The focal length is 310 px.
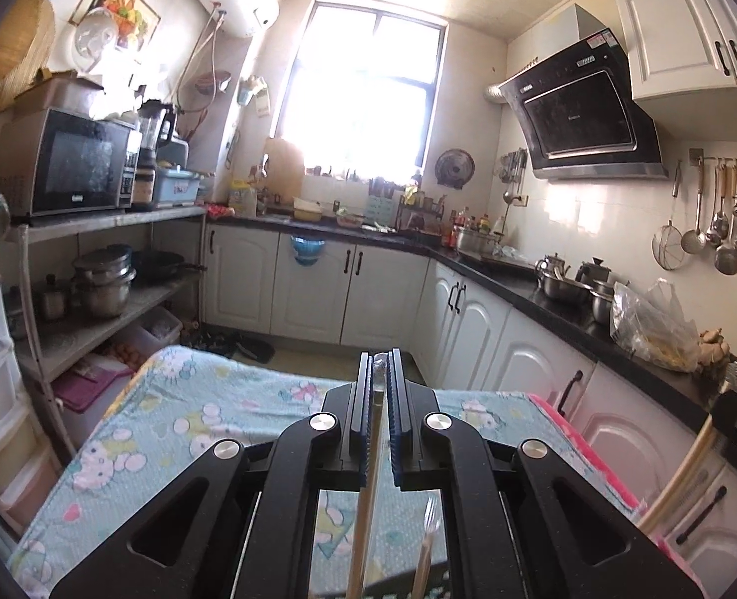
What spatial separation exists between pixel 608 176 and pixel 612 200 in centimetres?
11.2

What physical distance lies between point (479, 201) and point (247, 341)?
185.2 centimetres

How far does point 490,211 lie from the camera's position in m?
2.05

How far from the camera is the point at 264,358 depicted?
1586 millimetres

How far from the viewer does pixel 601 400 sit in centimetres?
47.5

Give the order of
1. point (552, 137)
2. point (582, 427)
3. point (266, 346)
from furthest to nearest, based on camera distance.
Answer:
point (266, 346) → point (552, 137) → point (582, 427)

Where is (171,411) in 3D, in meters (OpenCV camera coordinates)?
(-0.287, 0.165, 0.359)

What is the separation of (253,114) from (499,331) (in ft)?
6.72

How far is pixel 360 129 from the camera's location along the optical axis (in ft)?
6.53

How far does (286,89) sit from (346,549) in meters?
2.48

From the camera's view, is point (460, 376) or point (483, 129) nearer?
point (460, 376)

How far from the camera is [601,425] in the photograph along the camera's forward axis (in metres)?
0.46

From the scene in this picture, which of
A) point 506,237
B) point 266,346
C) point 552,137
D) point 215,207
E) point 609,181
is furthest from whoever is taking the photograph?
point 506,237

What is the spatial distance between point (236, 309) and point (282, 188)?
0.88 metres

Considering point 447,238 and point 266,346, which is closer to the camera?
point 266,346

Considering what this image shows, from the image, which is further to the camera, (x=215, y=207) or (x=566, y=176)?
(x=215, y=207)

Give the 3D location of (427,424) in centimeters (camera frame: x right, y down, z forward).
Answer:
(1.5, 3.3, 7.5)

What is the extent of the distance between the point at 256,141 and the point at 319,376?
1609 mm

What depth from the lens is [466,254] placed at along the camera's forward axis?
136.4 centimetres

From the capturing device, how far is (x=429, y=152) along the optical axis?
6.588 ft

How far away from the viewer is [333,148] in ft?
6.57

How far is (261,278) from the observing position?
158.5 cm

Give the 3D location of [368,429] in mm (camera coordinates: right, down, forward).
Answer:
(0, 36, 79)
